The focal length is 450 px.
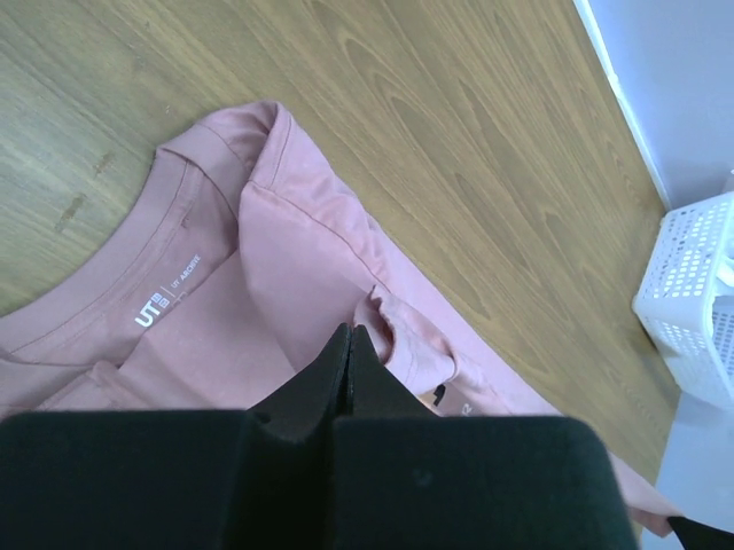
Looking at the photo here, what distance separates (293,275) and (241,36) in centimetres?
16.5

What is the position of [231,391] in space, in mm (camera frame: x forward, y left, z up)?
(293, 91, -73)

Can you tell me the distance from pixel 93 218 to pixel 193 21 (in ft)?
0.445

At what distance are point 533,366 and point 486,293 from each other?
0.125 meters

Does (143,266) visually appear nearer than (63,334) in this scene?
No

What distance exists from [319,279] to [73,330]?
0.449ft

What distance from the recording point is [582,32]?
0.549m

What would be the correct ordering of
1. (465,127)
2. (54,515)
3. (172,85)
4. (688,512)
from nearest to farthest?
(54,515)
(172,85)
(465,127)
(688,512)

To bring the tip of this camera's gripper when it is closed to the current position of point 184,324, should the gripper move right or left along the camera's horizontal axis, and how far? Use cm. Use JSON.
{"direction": "left", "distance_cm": 10.9}

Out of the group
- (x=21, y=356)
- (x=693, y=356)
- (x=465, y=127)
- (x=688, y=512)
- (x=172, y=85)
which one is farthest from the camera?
(x=688, y=512)

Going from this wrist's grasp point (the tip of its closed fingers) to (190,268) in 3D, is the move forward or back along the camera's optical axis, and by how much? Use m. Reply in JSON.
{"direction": "forward", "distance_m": 0.130}

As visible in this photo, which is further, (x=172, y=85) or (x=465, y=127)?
(x=465, y=127)

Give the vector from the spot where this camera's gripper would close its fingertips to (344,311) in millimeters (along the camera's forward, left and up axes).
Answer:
(116, 9, 1)

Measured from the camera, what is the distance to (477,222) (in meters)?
0.443

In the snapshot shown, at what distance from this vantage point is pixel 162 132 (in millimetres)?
267

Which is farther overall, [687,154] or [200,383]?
[687,154]

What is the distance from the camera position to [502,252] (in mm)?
470

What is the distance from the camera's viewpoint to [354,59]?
1.138 ft

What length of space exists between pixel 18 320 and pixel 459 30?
0.412 meters

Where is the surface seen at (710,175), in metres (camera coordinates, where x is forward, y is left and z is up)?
(0.671, -0.515, 0.158)

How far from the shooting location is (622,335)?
0.653 meters

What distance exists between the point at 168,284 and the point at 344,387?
210 mm

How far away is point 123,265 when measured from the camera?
256 millimetres

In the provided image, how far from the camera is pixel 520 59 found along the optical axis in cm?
47.4

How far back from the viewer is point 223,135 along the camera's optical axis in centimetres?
28.4

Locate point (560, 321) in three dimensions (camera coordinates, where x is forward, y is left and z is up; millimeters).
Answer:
(547, -232, -50)

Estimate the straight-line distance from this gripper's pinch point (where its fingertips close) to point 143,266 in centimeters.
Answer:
17.1
